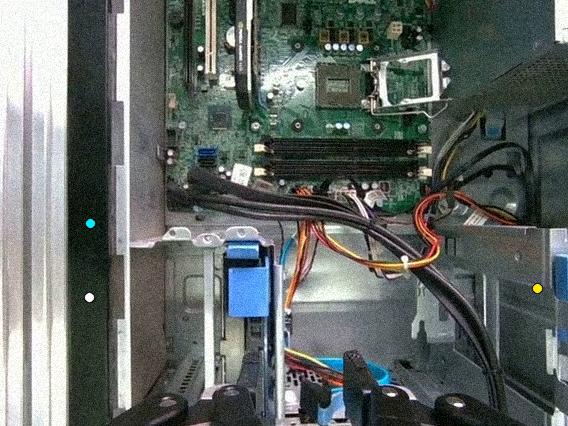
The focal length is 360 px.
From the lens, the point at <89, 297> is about 17.0 centimetres away.
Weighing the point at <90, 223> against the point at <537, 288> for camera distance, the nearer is the point at <90, 223>.
